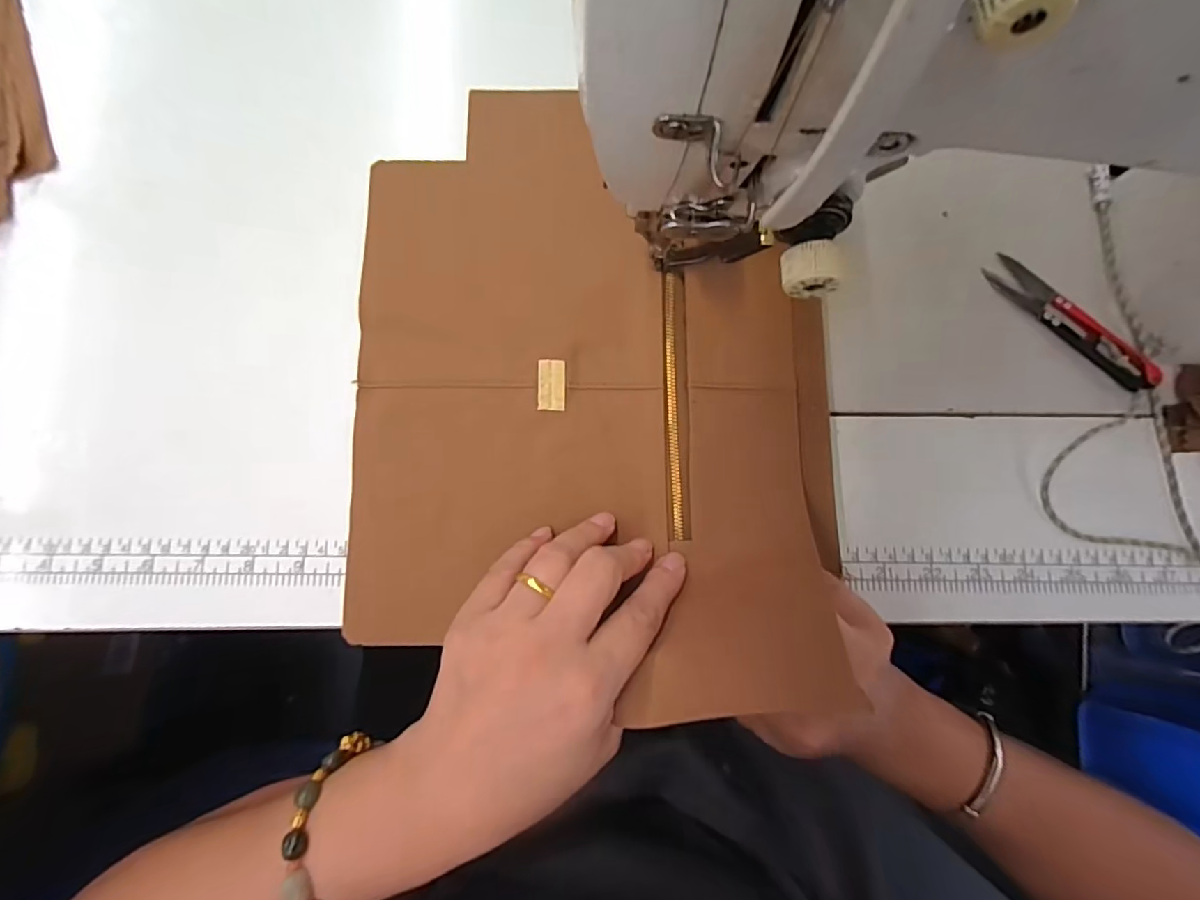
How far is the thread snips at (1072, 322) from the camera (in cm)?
30.6
